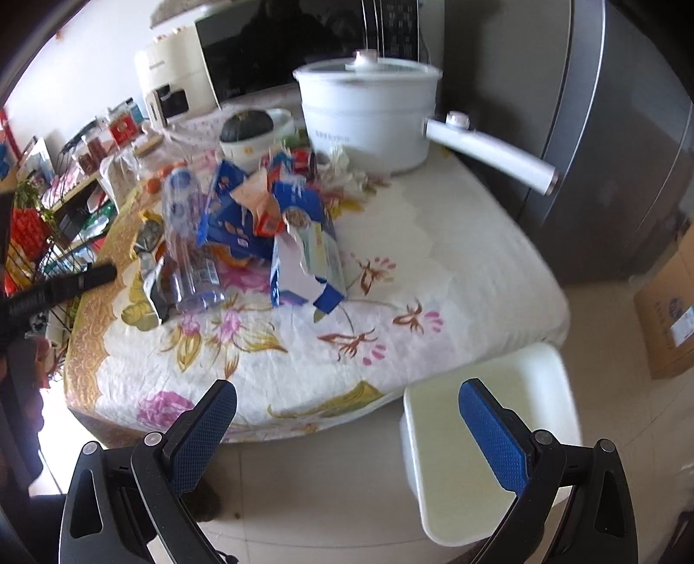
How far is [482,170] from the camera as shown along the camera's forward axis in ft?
1.811

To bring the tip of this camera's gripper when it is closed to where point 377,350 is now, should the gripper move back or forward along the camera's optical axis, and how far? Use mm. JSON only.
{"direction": "forward", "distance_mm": 116}

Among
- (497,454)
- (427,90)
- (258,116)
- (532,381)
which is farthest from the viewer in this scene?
(258,116)

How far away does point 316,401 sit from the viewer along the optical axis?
22.7cm

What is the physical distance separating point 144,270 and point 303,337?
0.236 metres

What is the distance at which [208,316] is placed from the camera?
282 mm

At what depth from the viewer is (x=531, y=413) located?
0.311m

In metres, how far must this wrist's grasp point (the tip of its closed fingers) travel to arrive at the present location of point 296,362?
0.128

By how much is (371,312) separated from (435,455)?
0.263 m

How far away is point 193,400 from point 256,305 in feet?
0.413

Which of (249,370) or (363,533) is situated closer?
(249,370)

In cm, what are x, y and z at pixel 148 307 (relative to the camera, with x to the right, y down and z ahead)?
(-27.8, 0.3, 29.5)

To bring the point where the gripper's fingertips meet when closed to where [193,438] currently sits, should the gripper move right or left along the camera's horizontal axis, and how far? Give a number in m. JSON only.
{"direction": "left", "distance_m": 0.053}

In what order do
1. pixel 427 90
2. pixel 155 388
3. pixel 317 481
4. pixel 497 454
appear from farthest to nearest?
pixel 317 481 → pixel 427 90 → pixel 155 388 → pixel 497 454

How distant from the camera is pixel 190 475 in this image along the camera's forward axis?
6.2 cm

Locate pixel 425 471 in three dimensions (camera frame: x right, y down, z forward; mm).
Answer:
(79, 171, 228)

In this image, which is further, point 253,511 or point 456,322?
point 253,511

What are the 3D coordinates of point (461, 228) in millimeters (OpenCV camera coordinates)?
(150, -102, 323)

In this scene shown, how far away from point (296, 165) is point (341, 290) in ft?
0.793

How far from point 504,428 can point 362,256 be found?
10.15 inches

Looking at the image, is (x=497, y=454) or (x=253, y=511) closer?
(x=497, y=454)

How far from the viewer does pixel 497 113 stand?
40.3cm

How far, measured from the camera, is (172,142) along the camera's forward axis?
1.563 feet

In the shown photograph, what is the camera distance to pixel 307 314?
0.272 metres

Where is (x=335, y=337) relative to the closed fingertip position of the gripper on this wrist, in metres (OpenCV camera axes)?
(-0.013, -0.006, 0.126)

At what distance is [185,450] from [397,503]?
1.628ft

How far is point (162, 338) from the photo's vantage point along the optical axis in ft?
0.886
